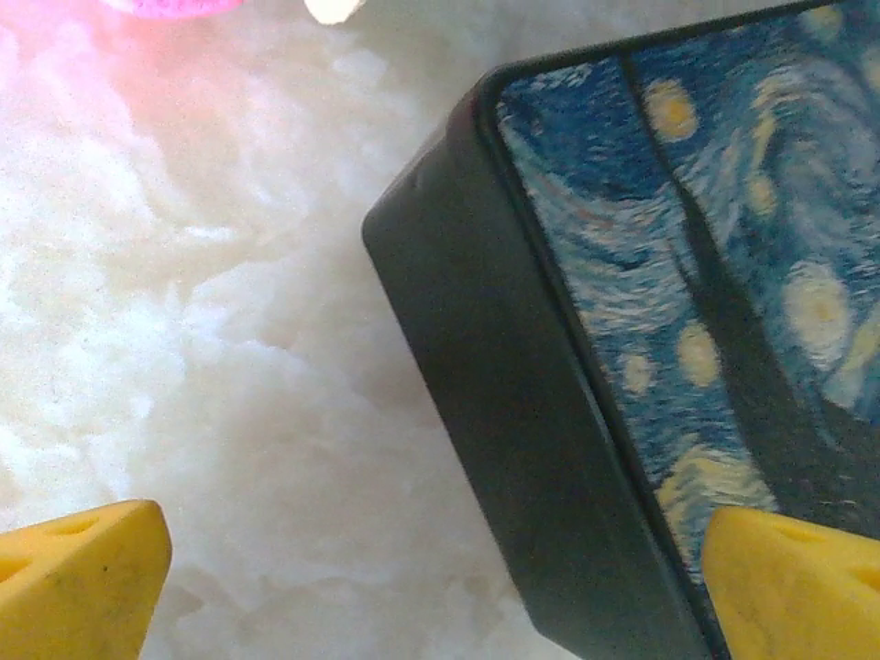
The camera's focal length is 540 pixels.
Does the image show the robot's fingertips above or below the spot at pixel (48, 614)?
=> Above.
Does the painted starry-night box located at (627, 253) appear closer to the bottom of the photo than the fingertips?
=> No.
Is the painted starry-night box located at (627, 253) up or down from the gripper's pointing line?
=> Up.
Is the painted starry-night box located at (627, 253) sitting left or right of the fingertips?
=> Right.
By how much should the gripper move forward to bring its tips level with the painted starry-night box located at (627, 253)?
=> 5.2 cm.
